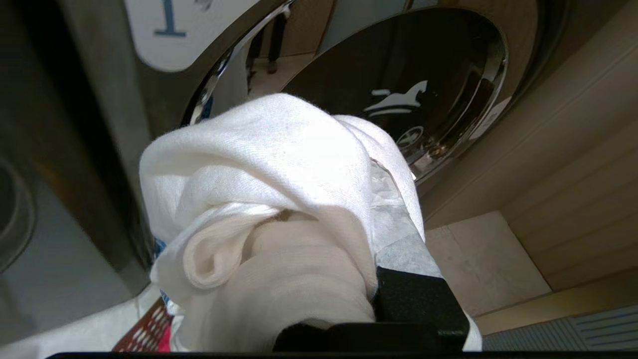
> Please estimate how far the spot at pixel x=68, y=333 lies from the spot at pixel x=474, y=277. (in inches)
about 44.5 in
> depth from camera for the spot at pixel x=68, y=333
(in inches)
about 27.2 in
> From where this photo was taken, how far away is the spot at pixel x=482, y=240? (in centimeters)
about 117.3 cm
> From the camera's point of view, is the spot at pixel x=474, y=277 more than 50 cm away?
yep
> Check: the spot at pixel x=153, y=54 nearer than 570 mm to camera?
yep
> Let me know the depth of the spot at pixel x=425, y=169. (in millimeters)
about 656 mm
